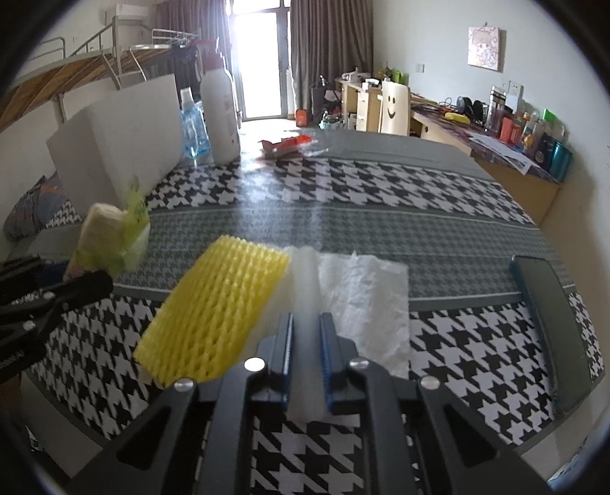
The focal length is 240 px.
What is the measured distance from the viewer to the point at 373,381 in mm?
67

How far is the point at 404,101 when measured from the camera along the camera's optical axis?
2.380ft

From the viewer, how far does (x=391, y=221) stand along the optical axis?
0.688 feet

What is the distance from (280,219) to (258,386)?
0.163 m

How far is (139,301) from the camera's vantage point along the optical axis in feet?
0.492

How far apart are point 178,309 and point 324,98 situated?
3.214m

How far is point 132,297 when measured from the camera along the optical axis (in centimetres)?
15.3

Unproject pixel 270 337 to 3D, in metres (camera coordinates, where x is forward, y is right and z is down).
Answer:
(0.101, -0.016, 0.035)

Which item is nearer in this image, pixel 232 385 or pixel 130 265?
pixel 232 385

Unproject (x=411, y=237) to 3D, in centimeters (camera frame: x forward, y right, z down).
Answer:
(19.5, 9.5, -2.0)

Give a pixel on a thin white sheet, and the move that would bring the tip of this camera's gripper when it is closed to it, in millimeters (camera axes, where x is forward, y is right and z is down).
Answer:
(365, 297), offset (19, 38, -12)

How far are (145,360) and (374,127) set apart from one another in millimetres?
1843

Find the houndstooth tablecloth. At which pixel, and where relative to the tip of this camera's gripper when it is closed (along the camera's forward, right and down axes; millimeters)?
[457, 342], offset (-5, 100, 19)

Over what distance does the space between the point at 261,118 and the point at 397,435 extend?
4.101 meters

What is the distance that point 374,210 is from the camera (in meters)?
0.222

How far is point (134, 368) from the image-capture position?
0.370 ft

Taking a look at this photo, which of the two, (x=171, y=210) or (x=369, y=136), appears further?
(x=369, y=136)

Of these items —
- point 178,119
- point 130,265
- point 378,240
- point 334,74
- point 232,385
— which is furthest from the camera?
point 334,74

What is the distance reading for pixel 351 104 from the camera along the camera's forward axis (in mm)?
2048
